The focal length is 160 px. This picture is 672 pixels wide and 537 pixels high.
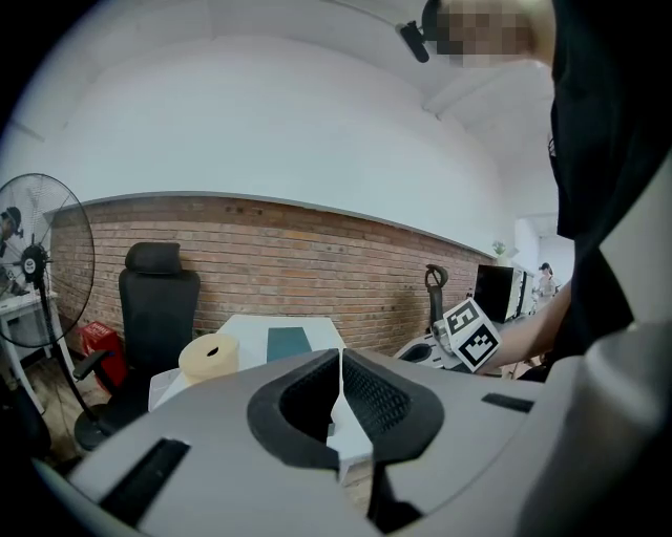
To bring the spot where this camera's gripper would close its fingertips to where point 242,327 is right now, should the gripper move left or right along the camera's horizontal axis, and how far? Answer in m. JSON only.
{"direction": "left", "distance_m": 0.500}

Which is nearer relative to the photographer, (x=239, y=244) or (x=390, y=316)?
(x=239, y=244)

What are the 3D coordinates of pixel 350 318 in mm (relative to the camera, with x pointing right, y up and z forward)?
(90, -350, 1134)

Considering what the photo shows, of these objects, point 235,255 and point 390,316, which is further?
point 390,316

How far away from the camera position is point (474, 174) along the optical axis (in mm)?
1380

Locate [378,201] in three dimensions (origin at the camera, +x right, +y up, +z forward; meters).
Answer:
(0.267, 0.454, 0.974)

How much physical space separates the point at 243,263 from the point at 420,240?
4.559 ft

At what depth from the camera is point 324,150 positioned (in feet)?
2.728

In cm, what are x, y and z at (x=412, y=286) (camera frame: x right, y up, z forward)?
(65.3, -14.2, 131.5)

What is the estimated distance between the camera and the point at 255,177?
72.8cm

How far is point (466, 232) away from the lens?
4.413 feet

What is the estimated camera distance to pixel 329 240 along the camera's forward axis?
1.027 metres

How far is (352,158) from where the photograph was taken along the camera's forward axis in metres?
0.891

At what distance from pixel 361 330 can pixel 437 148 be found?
181.5 cm

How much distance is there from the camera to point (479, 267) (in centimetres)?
122.3

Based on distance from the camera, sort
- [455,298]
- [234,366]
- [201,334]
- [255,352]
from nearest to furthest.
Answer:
[234,366]
[255,352]
[201,334]
[455,298]

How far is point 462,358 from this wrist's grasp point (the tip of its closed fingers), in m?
0.201

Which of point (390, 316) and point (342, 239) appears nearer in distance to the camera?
point (342, 239)

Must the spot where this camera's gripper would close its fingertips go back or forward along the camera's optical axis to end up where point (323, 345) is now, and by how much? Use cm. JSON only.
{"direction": "forward", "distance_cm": 55.9}

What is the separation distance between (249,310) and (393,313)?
1.089m

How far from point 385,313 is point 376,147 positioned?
49.93 inches

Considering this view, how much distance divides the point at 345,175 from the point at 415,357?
984 mm

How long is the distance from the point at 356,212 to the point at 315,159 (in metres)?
0.403

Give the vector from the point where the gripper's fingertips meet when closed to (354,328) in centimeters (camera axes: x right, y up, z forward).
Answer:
(11.7, -38.8, 104.6)

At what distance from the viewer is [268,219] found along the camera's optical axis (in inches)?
35.15

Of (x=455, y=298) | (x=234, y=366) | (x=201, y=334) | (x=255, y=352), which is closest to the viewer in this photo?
(x=234, y=366)

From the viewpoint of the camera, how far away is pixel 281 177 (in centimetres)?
77.4
